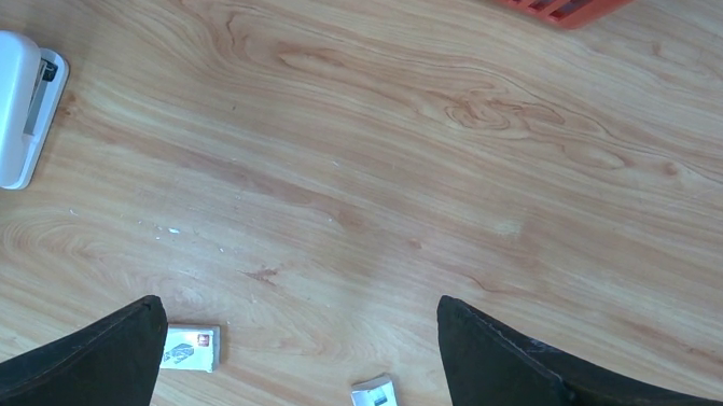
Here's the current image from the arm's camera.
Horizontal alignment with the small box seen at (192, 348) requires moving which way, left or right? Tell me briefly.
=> The small box seen at (192, 348)? left.
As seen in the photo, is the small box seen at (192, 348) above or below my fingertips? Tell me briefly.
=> In the photo, the small box seen at (192, 348) is below the fingertips.
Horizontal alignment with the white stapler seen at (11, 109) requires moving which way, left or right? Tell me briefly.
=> The white stapler seen at (11, 109)? left.
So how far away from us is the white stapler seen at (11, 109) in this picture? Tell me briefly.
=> The depth is 11.9 in.
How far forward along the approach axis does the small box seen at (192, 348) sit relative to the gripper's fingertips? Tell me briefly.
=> 2.9 in.
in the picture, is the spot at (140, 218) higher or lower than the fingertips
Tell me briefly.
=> The spot at (140, 218) is higher in the picture.
